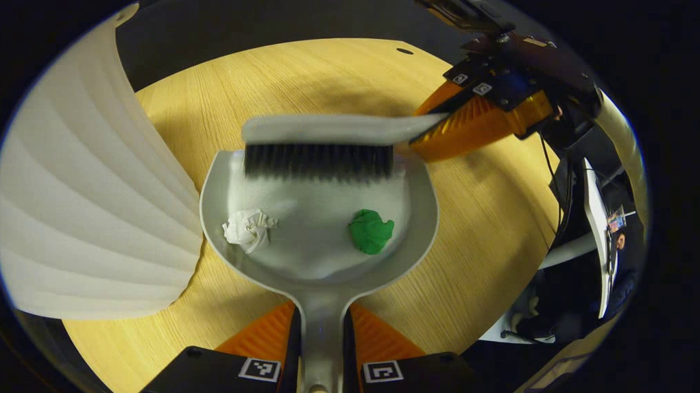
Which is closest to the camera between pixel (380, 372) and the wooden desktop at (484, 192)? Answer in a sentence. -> Pixel (380, 372) is nearer the lens.
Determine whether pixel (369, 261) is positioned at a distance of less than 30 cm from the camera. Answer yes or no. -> yes
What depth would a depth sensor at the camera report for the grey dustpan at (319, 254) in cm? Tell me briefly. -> Close to 15.5 cm.
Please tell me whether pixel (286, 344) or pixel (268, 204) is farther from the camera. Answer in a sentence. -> That's pixel (268, 204).
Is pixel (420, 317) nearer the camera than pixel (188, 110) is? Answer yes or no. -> yes
